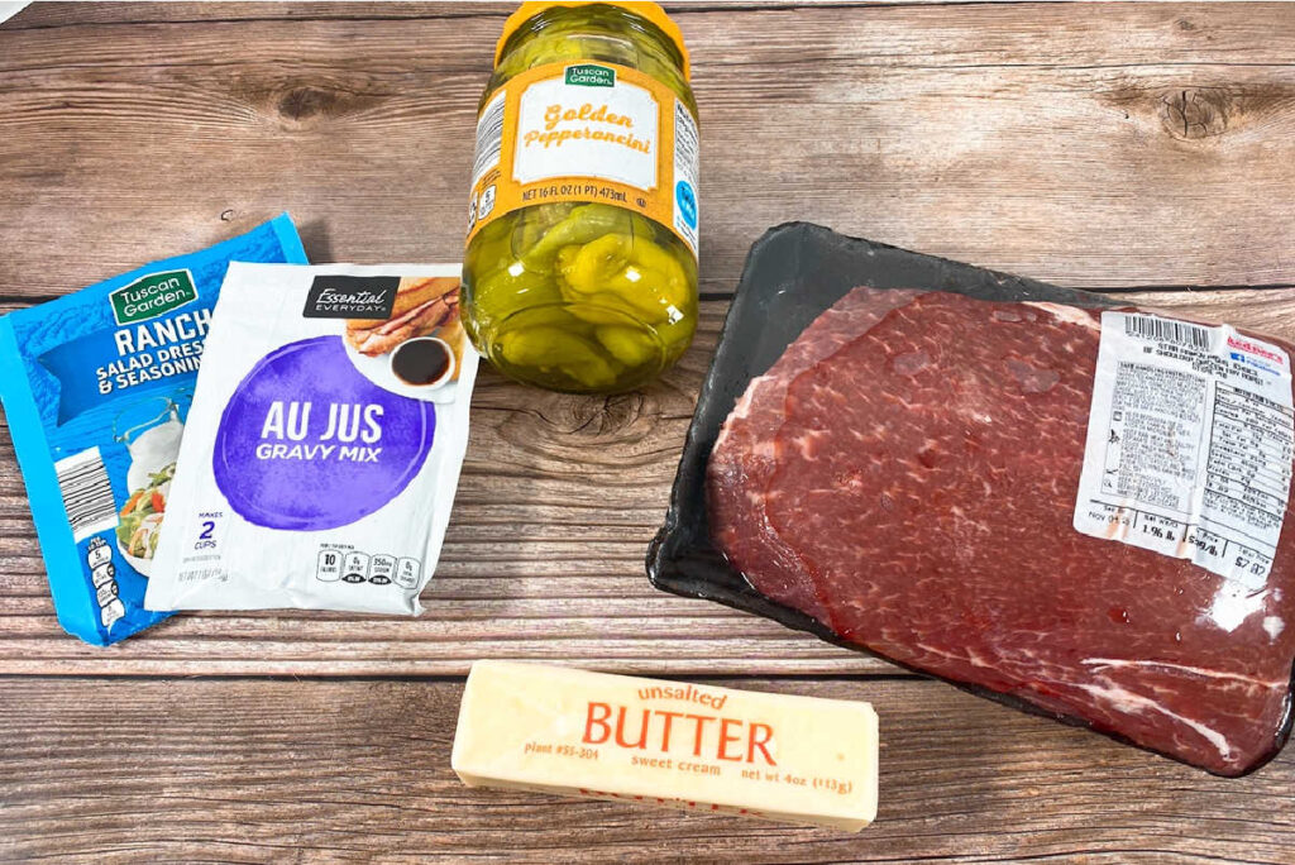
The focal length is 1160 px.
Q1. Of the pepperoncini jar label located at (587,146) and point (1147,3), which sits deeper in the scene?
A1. My answer is point (1147,3).

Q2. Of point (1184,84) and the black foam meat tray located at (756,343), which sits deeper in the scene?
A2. My answer is point (1184,84).

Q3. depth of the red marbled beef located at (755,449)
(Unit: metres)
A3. The depth is 0.363 m.

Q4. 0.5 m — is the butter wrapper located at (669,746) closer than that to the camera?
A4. Yep

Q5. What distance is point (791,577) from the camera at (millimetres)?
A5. Point (791,577) sits about 362 mm away.

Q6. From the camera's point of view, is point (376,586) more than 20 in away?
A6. Nope

